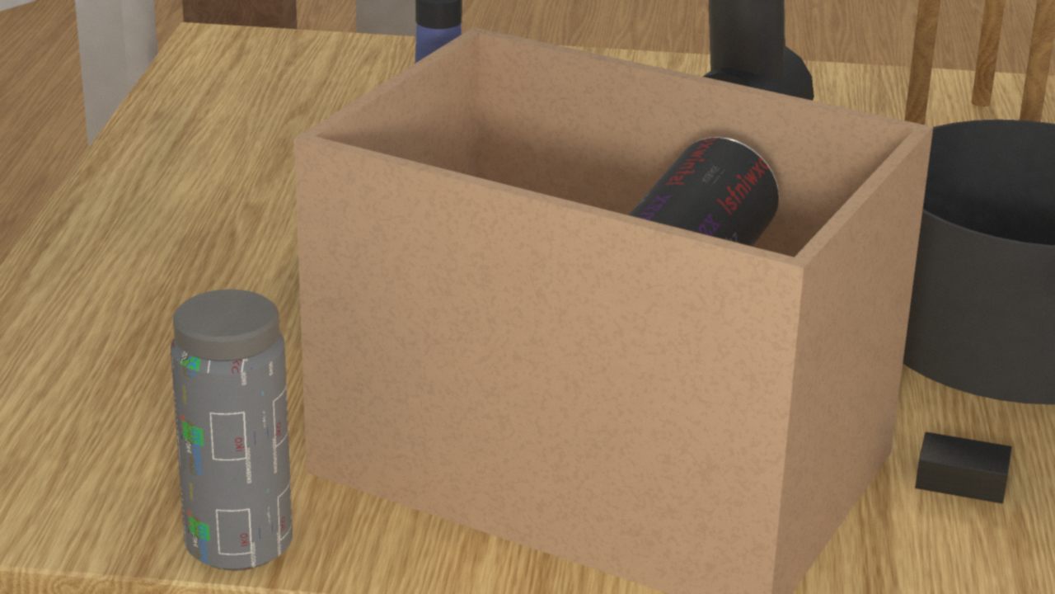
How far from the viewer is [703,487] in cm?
106.5

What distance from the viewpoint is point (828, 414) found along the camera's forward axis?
108.7 cm

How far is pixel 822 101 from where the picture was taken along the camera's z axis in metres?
1.73

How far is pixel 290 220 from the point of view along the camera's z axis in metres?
1.50

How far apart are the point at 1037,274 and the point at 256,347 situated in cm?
50.2

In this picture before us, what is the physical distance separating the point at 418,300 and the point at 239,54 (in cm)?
74.9

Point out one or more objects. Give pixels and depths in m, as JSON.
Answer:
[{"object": "block", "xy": [963, 467], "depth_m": 1.189}]

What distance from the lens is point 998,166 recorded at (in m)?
1.43

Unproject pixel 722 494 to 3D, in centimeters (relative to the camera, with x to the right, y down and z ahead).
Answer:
(10.4, 10.5, 106.1)

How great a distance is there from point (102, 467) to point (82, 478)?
0.01 metres

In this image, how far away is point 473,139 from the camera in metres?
1.28

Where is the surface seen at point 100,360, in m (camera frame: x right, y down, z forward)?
(-0.282, 0.042, 1.317)

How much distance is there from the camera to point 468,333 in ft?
3.61

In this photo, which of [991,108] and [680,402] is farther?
[991,108]

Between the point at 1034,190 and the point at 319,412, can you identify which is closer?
the point at 319,412

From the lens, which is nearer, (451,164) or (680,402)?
(680,402)

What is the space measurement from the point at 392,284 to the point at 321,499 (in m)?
0.15

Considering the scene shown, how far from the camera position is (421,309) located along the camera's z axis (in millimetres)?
1108
